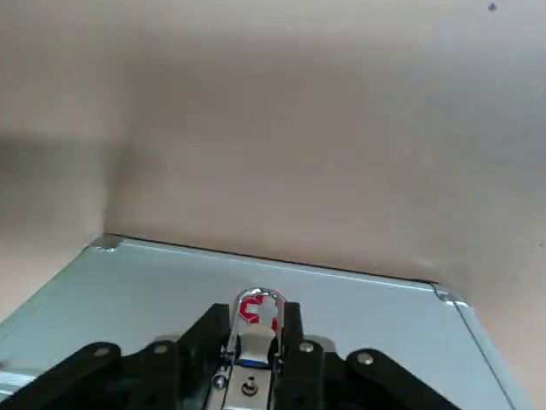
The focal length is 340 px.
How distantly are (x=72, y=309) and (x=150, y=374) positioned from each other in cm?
9.9

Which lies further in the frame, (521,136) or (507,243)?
(507,243)

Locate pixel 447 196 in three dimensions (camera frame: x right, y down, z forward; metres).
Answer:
(0.103, -0.005, 0.199)

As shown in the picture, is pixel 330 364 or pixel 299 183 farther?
pixel 299 183

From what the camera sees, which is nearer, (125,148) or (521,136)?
(521,136)

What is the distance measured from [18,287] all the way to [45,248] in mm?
53

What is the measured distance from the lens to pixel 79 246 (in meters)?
0.24

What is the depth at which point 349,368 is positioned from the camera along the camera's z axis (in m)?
0.10

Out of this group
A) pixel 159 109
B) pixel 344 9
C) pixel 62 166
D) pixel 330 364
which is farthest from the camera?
pixel 62 166

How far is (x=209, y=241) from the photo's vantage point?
230mm

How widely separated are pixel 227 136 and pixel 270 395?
0.445 feet

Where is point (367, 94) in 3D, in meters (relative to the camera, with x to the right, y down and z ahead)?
(0.050, -0.059, 0.181)

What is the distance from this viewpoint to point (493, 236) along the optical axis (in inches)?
8.11

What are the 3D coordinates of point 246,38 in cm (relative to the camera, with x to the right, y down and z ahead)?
(-1.4, -8.6, 17.6)

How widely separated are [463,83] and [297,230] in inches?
4.83

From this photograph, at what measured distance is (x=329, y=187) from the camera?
0.20 metres

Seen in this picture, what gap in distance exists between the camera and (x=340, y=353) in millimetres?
156

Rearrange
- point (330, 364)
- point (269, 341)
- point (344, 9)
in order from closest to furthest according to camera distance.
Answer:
point (330, 364) → point (269, 341) → point (344, 9)

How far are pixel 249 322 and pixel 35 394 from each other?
0.281ft

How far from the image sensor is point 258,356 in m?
0.14

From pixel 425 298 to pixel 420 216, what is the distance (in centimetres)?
4.9

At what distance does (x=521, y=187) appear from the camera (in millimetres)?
192

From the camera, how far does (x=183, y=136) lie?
7.93 inches
